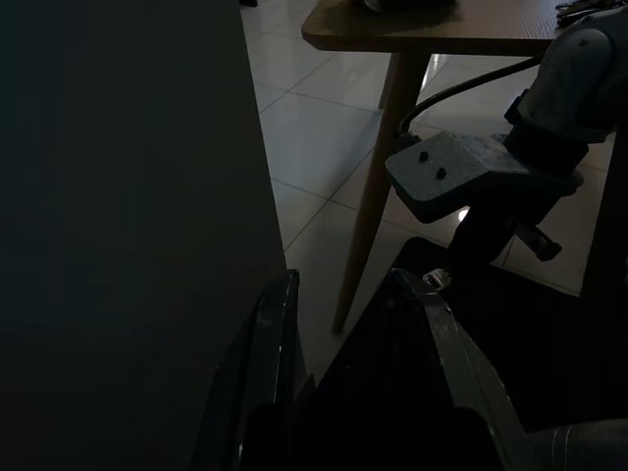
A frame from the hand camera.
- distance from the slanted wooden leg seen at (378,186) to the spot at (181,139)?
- 47.7 cm
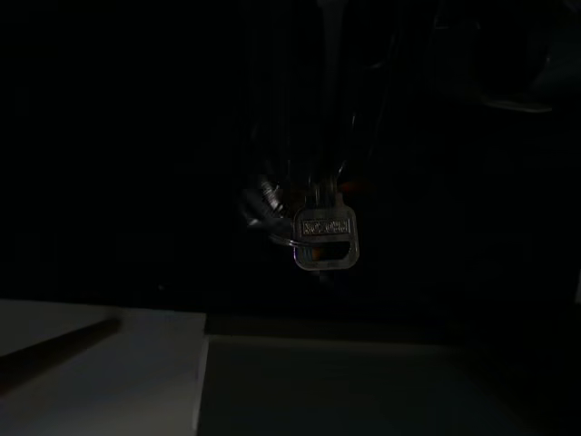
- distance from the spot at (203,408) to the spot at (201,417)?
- 1.6 cm
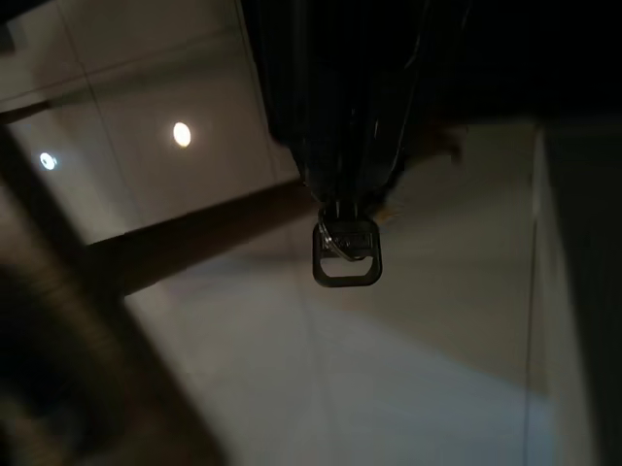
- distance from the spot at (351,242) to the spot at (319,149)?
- 4.5 cm
